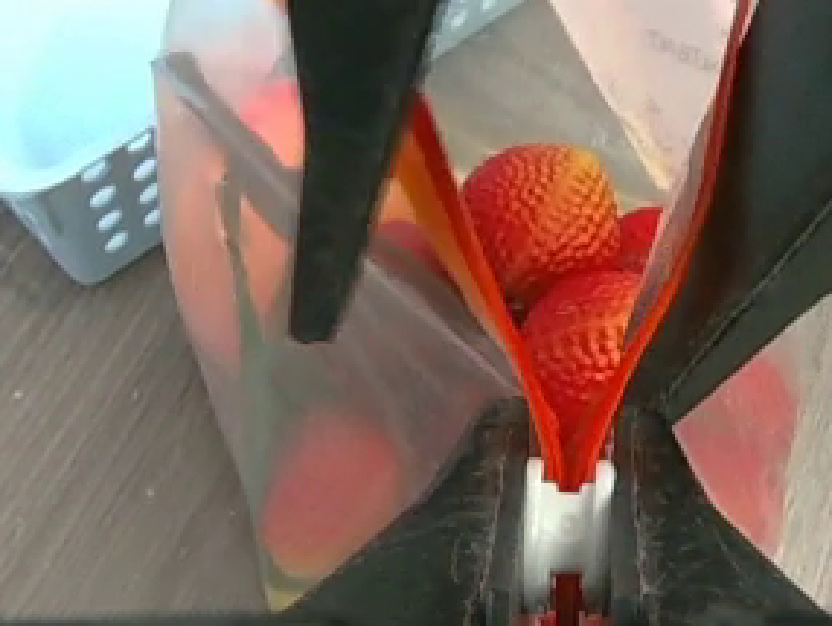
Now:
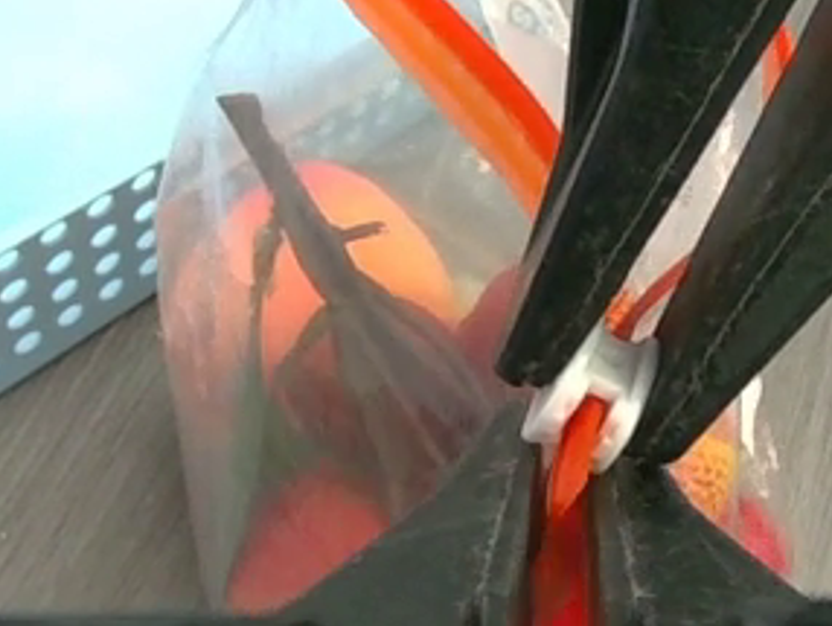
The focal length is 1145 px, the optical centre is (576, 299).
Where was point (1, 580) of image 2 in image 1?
[136, 435]
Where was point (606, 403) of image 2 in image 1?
moved
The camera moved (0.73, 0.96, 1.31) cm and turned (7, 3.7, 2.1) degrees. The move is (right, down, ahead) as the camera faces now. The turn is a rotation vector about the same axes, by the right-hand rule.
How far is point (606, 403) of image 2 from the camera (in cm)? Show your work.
Match in image 1: it moved, so can't triangulate
Depth ≈ 11.6 cm
